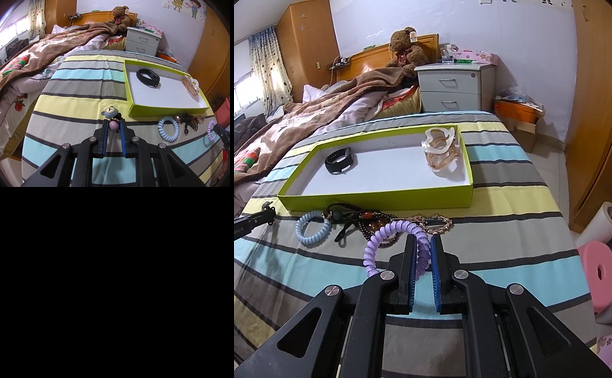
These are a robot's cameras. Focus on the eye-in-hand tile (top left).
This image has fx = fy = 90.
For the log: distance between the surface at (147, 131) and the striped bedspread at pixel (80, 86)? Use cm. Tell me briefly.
I get 16.5 cm.

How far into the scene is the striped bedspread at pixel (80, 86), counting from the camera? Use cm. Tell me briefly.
Looks like 18.8 cm.

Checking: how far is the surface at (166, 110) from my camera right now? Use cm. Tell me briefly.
The depth is 13.5 cm.

